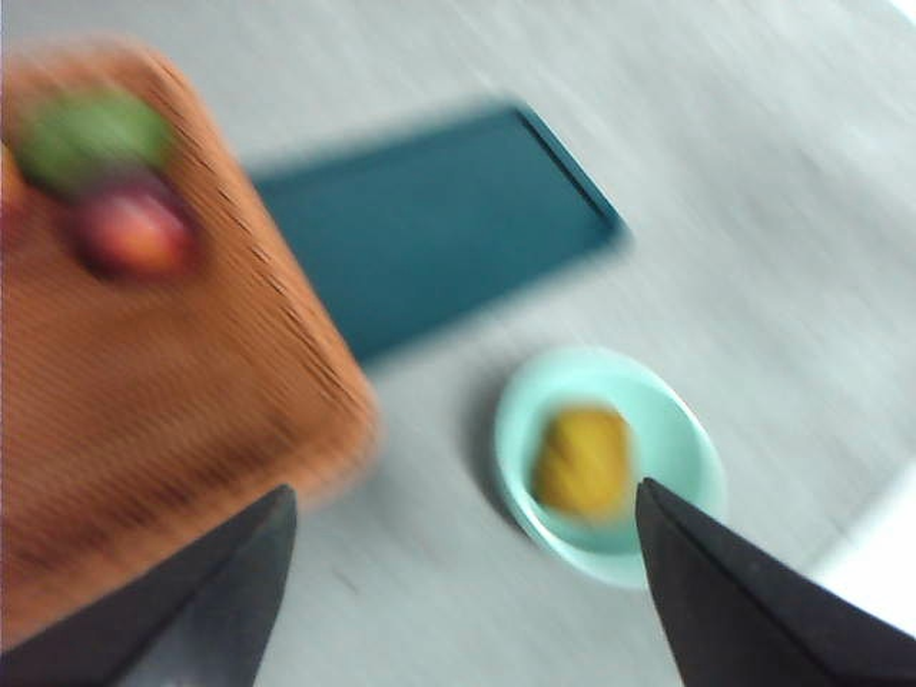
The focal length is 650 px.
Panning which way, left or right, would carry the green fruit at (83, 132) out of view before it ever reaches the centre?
right
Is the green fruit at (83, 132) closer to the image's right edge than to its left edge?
no
